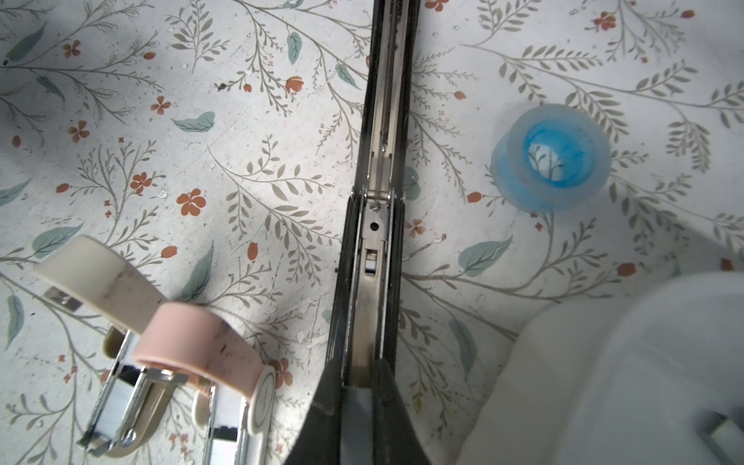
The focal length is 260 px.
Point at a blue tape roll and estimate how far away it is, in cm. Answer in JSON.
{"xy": [551, 159], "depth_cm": 15.0}
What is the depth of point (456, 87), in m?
0.16
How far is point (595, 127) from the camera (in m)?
0.13
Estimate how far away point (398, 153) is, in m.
0.13
